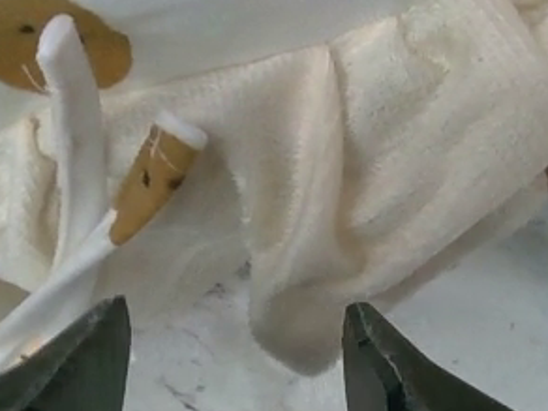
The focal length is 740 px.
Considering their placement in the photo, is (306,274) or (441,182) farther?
(306,274)

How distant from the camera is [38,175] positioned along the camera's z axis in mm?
164

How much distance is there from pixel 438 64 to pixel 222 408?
215mm

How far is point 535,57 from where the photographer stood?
117 millimetres

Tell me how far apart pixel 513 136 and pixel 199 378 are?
0.687 ft

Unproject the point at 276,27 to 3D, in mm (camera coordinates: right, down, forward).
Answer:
(0, -30, 125)

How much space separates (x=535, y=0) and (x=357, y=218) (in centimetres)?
5.1

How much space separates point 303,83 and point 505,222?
0.150 feet

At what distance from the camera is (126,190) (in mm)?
145

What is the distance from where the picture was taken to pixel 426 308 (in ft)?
0.887

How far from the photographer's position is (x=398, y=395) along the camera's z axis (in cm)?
9.5

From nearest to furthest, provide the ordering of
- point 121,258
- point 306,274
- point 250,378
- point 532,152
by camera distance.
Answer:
point 532,152 → point 306,274 → point 121,258 → point 250,378

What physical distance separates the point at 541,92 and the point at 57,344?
0.089 metres

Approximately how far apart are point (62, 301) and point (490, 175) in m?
0.106

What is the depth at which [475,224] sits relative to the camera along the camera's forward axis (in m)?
0.138

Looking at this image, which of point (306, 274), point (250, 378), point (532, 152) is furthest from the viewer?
point (250, 378)

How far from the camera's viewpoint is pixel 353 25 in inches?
4.98

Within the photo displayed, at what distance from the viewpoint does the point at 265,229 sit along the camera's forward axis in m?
0.153

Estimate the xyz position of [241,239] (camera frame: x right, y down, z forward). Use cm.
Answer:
(-0.7, 0.8, 16.5)

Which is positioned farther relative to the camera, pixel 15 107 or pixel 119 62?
pixel 15 107

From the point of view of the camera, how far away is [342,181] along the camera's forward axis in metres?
0.143

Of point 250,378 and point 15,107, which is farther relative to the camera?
point 250,378

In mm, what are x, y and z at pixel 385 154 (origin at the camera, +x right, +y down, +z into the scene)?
(21, -9, 136)
